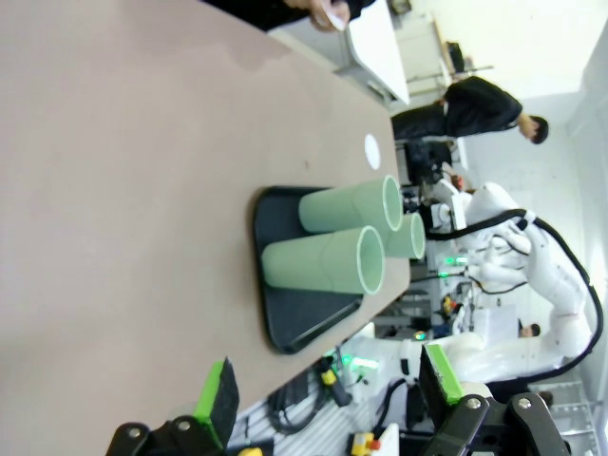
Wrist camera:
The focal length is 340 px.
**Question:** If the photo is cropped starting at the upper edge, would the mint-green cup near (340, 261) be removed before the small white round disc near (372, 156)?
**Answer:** No

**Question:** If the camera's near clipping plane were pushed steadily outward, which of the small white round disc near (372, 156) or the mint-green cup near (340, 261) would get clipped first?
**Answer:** The mint-green cup

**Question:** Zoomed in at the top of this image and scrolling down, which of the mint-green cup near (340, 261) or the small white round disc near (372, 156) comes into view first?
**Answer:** The small white round disc

